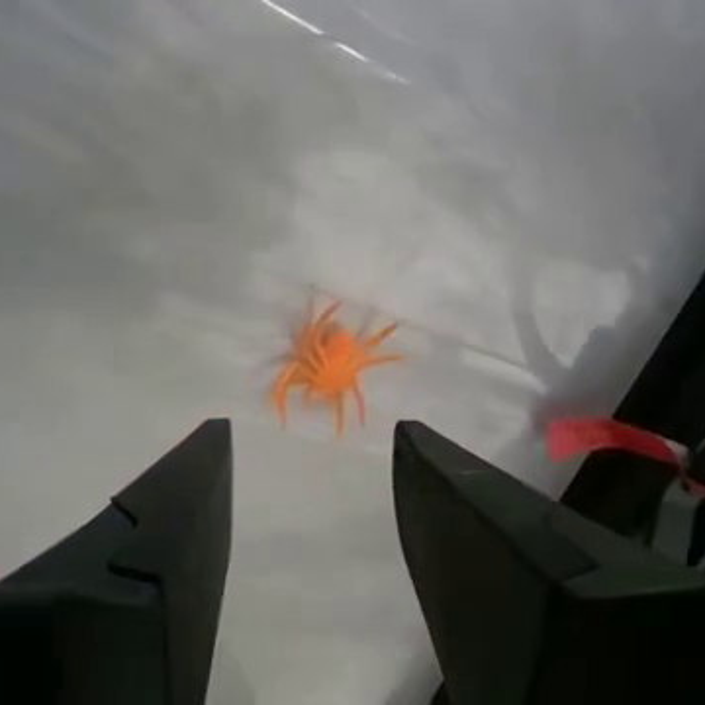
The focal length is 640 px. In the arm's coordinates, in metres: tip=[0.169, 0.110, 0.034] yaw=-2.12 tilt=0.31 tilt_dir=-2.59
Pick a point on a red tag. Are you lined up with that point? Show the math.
Red tag: at (617, 441)
Where the gripper would land: (261, 344)
Gap right in the picture ≈ 0.107 m
Gap up in the picture ≈ -0.045 m
Picture right, in the arm's axes = (cos(yaw), sin(yaw)) = (cos(-2.12), sin(-2.12)) = (-0.522, -0.853)
Picture up, in the arm's axes = (-sin(yaw), cos(yaw)) = (0.853, -0.522)
Move = gap right × picture right + gap up × picture up = 0.107 × (-0.522, -0.853) + (-0.045) × (0.853, -0.522) = (-0.094, -0.068) m
Goal = tip + move = (0.169, 0.110) + (-0.094, -0.068) = (0.075, 0.042) m
Distance to move = √((-0.094)² + (-0.068)²) = 0.116 m
Lined up (within 0.02 m)? 0.116 ≥ 0.02, so no
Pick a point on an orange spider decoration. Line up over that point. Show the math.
Orange spider decoration: at (328, 363)
Where the gripper would land: (261, 344)
Gap right in the picture ≈ 0.016 m
Gap up in the picture ≈ -0.008 m
Picture right, in the arm's axes = (cos(yaw), sin(yaw)) = (cos(-2.12), sin(-2.12)) = (-0.522, -0.853)
Picture up, in the arm's axes = (-sin(yaw), cos(yaw)) = (0.853, -0.522)
Move = gap right × picture right + gap up × picture up = 0.016 × (-0.522, -0.853) + (-0.008) × (0.853, -0.522) = (-0.015, -0.009) m
Goal = tip + move = (0.169, 0.110) + (-0.015, -0.009) = (0.154, 0.101) m
Distance to move = √((-0.015)² + (-0.009)²) = 0.017 m
Already lined up (within 0.02 m)? 0.017 < 0.02, so yes
